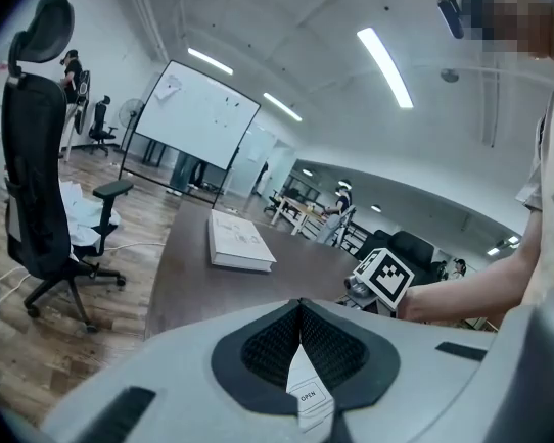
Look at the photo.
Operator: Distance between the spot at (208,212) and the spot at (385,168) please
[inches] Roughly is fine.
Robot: 134in.
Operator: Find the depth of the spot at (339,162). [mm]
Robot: 3732mm.
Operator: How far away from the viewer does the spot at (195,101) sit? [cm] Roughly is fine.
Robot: 138cm.
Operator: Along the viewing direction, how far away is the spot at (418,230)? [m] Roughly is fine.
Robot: 3.94m.
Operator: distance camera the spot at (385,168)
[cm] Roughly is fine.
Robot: 265cm.
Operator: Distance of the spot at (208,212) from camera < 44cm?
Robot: No.
